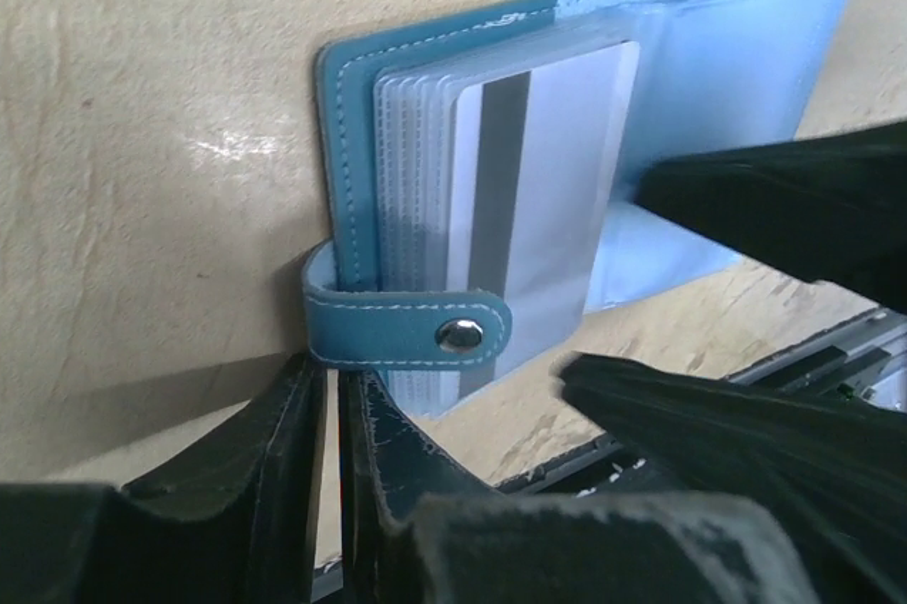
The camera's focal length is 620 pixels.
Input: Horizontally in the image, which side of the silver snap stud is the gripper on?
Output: left
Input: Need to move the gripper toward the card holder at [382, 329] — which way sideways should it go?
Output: right
